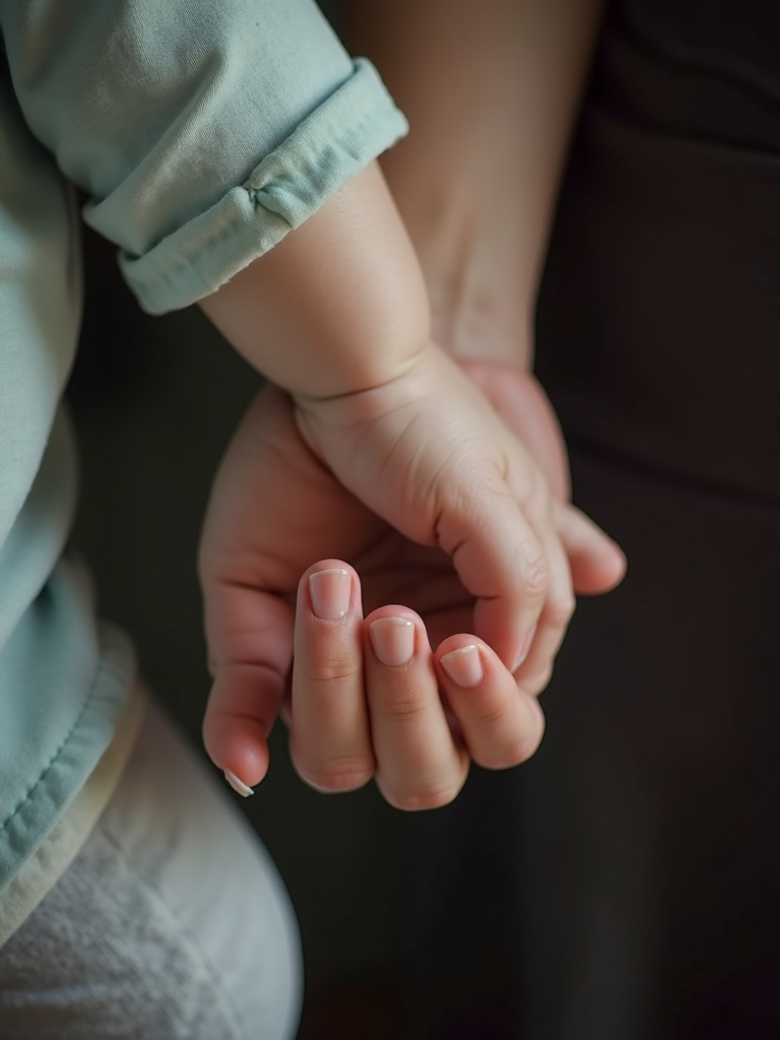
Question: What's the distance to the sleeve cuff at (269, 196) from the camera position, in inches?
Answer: About 13 in.

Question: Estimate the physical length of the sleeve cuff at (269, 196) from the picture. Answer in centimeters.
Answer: About 7 cm.

